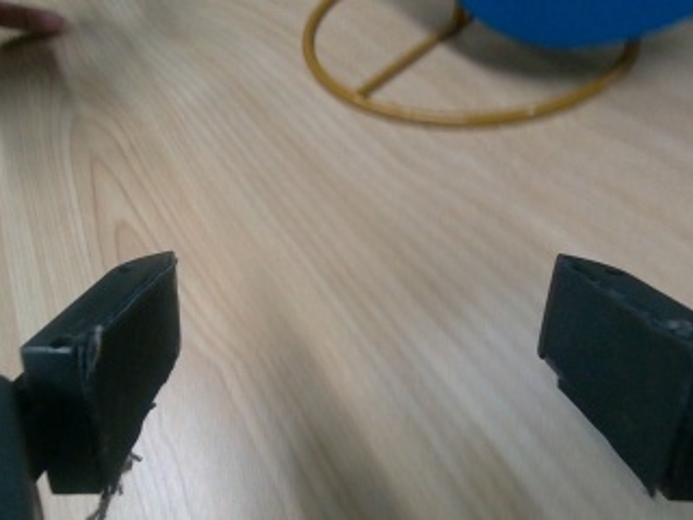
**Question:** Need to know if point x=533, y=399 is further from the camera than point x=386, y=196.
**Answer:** no

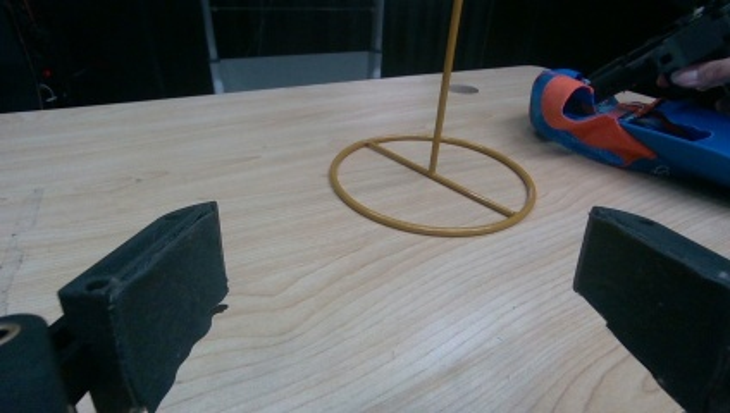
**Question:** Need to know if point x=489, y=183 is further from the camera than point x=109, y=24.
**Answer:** no

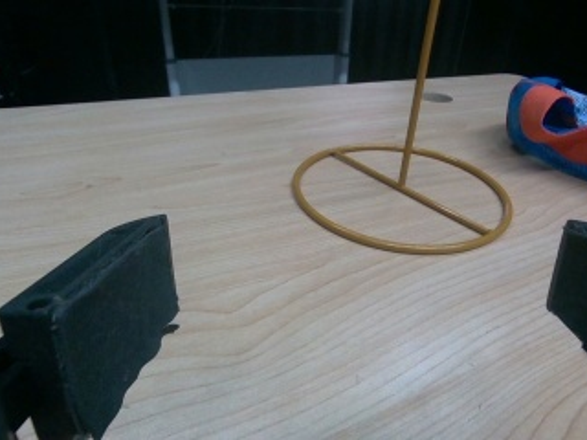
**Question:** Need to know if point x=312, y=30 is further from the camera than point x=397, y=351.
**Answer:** yes

